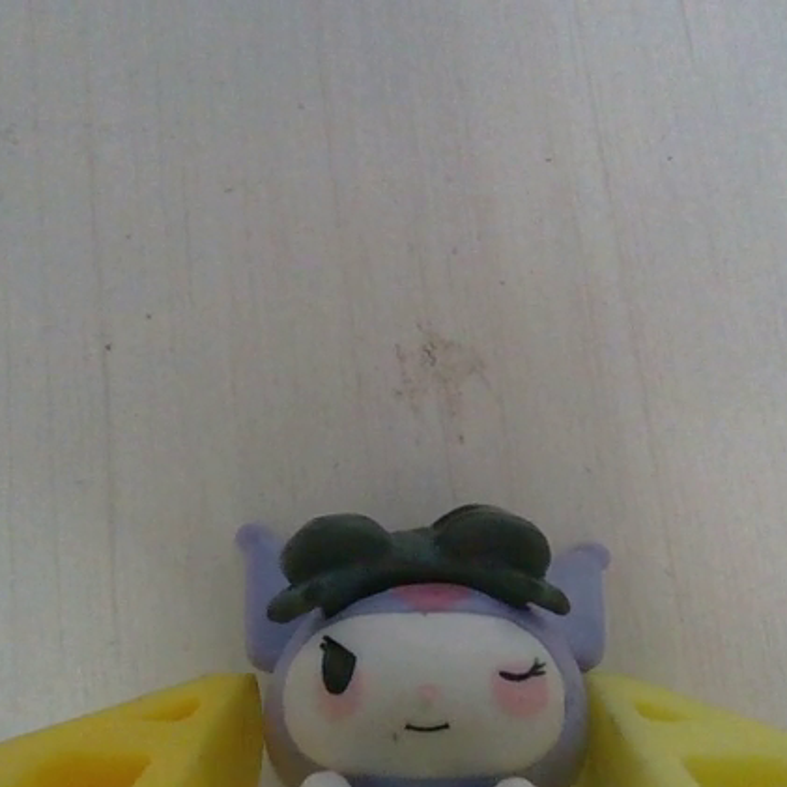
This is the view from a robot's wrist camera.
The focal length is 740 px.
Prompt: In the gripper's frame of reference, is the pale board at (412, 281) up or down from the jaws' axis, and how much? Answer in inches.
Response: up: 1.8 inches

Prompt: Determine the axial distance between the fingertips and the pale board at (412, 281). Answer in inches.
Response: 1.6 inches

